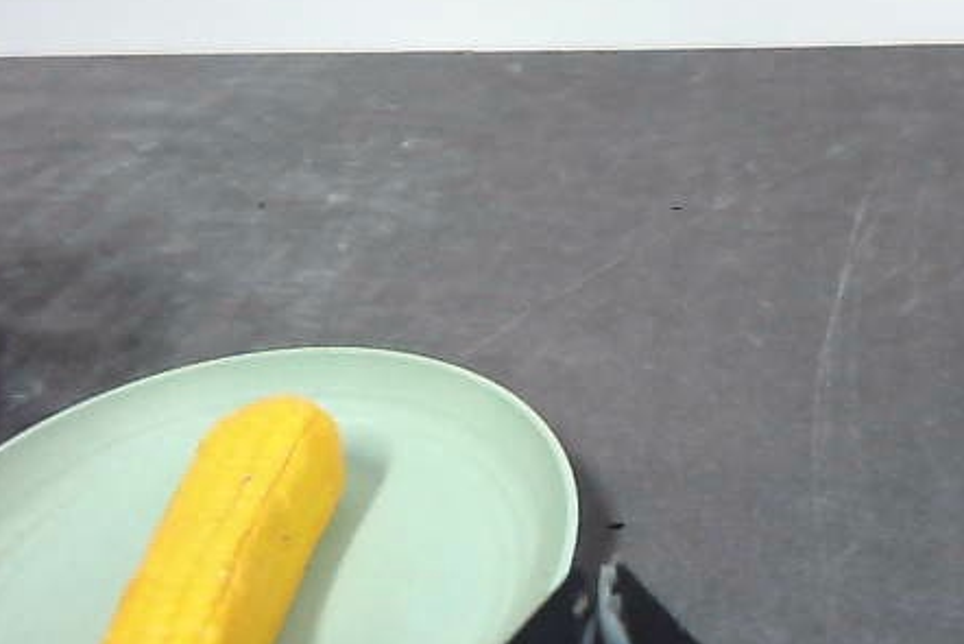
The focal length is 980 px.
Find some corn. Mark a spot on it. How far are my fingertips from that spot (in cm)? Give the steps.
Where the fingertips would meet: pixel (598, 591), depth ≈ 13.4 cm
Corn: pixel (201, 612), depth ≈ 23.9 cm
Ahead = object depth - fingertip depth = 23.9 - 13.4 = 10.5 cm
Right of the fingertips ≈ -9.6 cm
Down from the fingertips ≈ 2.5 cm
Total distance = √(ahead² + right² + down²) = √(10.5² + (-9.6)² + 2.5²) = 14.4 cm
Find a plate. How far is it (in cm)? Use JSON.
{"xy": [448, 540], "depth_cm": 30.6}
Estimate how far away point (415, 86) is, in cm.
69.5
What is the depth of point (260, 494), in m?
0.27
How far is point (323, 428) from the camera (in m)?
0.31
